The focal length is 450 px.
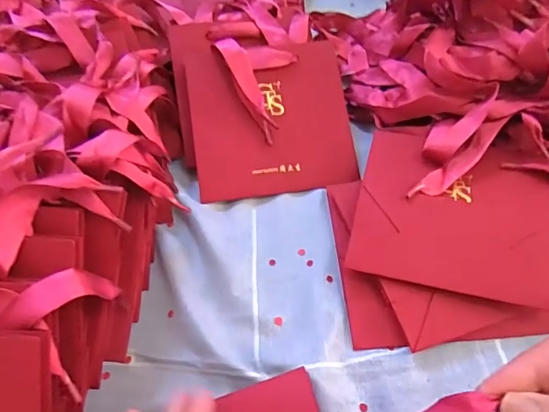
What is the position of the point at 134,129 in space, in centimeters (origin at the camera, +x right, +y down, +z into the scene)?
(-10.7, -5.8, 34.4)

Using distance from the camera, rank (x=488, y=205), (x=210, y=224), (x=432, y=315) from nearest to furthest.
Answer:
(x=432, y=315)
(x=488, y=205)
(x=210, y=224)

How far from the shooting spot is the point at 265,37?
0.434 meters

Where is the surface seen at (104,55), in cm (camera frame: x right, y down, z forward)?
(-14.7, -12.9, 38.6)

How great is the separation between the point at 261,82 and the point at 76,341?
10.27 inches

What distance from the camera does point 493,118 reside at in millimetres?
364

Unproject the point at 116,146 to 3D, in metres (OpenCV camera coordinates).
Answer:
(-0.102, -0.038, 0.290)

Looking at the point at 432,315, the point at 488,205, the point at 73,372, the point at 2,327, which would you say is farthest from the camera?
the point at 488,205

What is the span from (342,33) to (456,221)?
288 millimetres

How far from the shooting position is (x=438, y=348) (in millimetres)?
302

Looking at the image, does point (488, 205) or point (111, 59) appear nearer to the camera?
point (488, 205)

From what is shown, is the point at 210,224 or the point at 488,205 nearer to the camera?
the point at 488,205

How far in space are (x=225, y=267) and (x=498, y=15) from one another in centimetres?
31.1

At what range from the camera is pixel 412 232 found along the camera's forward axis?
32.2cm

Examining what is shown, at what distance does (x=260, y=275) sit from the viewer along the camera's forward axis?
1.116 ft

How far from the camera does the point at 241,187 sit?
0.387 meters

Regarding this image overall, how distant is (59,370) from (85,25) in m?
0.322

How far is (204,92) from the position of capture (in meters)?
0.403

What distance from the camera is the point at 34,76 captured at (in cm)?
37.8

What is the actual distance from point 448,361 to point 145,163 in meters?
0.247

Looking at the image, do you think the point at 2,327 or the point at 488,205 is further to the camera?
the point at 488,205

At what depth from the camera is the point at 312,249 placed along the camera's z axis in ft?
1.156

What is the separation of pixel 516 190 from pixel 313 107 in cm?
18.0
